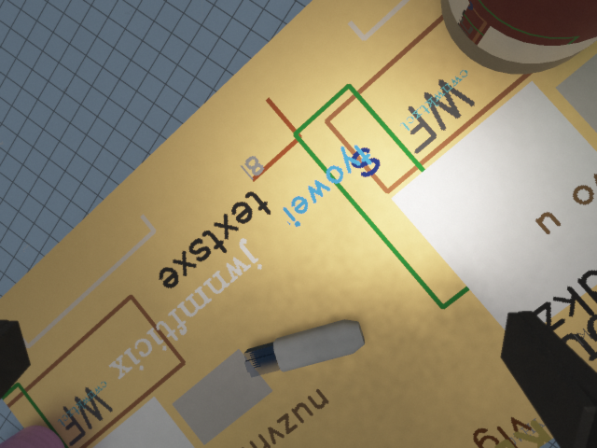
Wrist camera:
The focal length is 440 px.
Input: Find the depth of the plug @ (305,348). (in m) Just the number.
Output: 0.196
Input: How far off is pixel (525,222) from whoever took this picture in m? Just the number.
Output: 0.190
Input: What's the distance between pixel (478,189) and the plug @ (305,348) in m? Just the number.
Output: 0.103
Input: Pixel (402,337) is how far from the camera in m? Just the number.
Output: 0.201
Input: What depth does the camera see pixel (575,225) at in m? Just the number.
Output: 0.187
